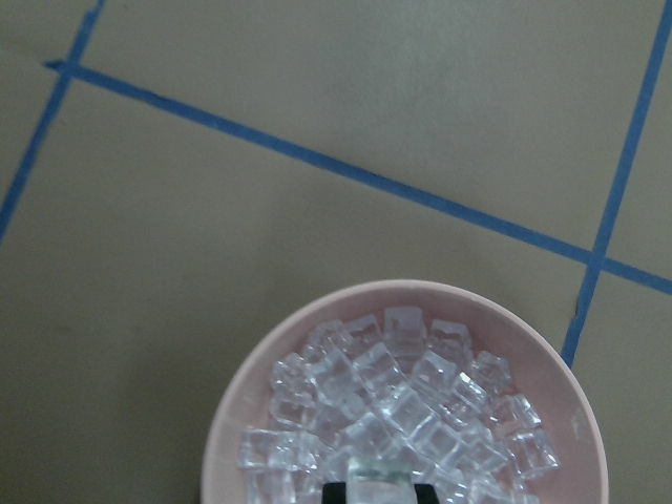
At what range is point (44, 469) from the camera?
0.326m

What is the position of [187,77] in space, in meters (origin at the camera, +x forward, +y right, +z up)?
(0.355, -0.109, 0.127)

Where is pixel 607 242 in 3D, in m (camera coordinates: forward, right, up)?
(0.356, 0.198, 0.006)

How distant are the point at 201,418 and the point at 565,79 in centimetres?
36.2

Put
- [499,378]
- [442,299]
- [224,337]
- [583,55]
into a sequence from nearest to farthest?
[442,299], [499,378], [224,337], [583,55]

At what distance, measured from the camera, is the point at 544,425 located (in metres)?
0.286

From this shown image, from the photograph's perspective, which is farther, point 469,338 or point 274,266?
point 274,266

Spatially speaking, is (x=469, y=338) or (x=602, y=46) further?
(x=602, y=46)

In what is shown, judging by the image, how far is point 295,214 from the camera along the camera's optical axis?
1.143 ft

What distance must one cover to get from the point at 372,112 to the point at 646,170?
0.209m

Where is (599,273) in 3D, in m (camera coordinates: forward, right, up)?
(0.353, 0.190, -0.017)

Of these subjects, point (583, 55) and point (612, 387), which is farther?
point (583, 55)

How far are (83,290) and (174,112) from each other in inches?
5.56

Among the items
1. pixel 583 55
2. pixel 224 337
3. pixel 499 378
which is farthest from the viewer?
pixel 583 55

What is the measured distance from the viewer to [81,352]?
1.097 ft

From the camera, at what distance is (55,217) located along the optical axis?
0.342 meters

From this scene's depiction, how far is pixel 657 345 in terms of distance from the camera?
350mm

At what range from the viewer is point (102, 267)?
34.0 centimetres

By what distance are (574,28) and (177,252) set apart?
13.44 inches

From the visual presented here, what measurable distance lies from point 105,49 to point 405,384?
31.6 centimetres

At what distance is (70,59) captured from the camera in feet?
1.156

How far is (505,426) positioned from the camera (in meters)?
0.289

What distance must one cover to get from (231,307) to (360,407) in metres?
0.117
